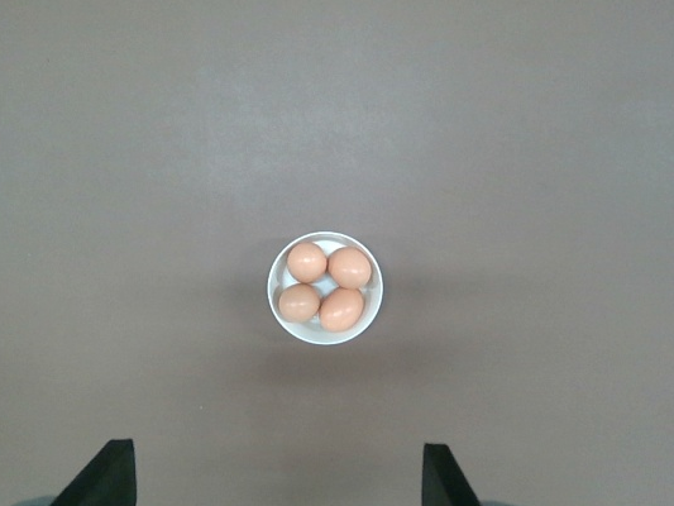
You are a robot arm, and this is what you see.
Relative to the claw's center line in the wrist camera, how far up or down is the top egg at (305,259)?
A: up 1.4 inches B: down 1.4 inches
-> A: up 1.4 inches
how much further does the gripper need to advance to be level with the top egg at (305,259)
A: 23.1 inches B: 13.4 inches C: 7.8 inches D: 4.5 inches
-> B: 13.4 inches
If the jaws kept going straight ahead, would they pass within 0.8 inches of the white bowl at (307,330)?
A: No B: Yes
-> A: No
